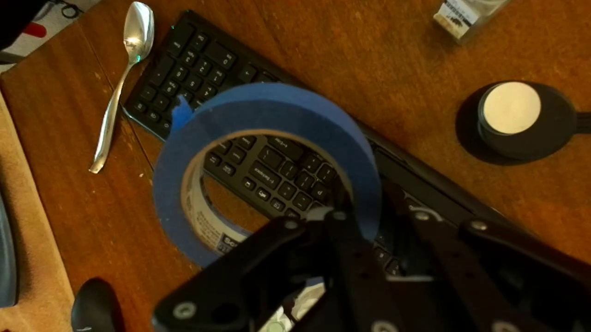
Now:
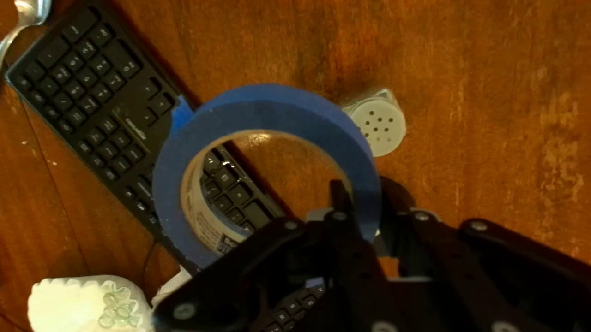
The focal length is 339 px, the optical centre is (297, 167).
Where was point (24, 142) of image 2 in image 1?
[141, 174]
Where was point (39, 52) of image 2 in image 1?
[150, 74]
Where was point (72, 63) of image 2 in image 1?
[178, 75]
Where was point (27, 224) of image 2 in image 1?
[150, 263]
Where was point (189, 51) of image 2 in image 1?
[276, 31]
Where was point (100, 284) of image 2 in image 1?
hidden
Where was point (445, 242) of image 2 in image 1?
on the gripper
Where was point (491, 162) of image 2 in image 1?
out of view
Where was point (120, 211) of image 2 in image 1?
[238, 218]
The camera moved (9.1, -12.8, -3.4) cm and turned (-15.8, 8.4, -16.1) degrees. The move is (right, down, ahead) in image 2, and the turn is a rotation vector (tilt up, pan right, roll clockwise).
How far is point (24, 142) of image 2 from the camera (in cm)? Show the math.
Match in image 1: (141, 174)
Lens distortion: small
Corrected for the turn = (141, 174) rotated by (15.8, -8.4, 16.1) degrees = (85, 18)
Shift in y = 18 − 142 = -124 px
Pixels from centre = 18 − 167 = -149 px
Depth = (focal length × move down − pixels from centre × move ahead) ÷ shift = (339 × (-12.8) − (-149) × (-3.4)) ÷ (-124) = (-4339.2 − 506.6) ÷ (-124) = -4845.8 ÷ (-124) = 39.1 cm
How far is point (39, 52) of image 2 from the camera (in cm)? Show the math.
Match in image 1: (150, 74)
Lens distortion: small
Corrected for the turn = (150, 74) rotated by (15.8, -8.4, 16.1) degrees = (114, -107)
Shift in y = -107 − 52 = -159 px
Pixels from centre = -107 − 167 = -274 px
Depth = (focal length × move down − pixels from centre × move ahead) ÷ shift = (339 × (-12.8) − (-274) × (-3.4)) ÷ (-159) = (-4339.2 − 931.6) ÷ (-159) = -5270.8 ÷ (-159) = 33.1 cm
